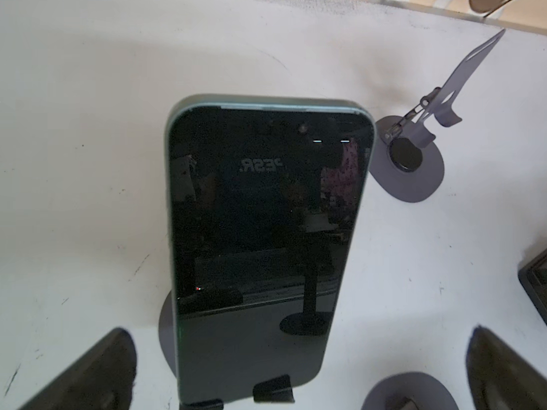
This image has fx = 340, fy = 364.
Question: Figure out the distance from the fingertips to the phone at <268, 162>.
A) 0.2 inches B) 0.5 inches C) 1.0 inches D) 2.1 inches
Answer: D

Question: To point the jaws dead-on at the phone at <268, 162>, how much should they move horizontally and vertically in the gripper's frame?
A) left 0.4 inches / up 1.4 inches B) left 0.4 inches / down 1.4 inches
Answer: A

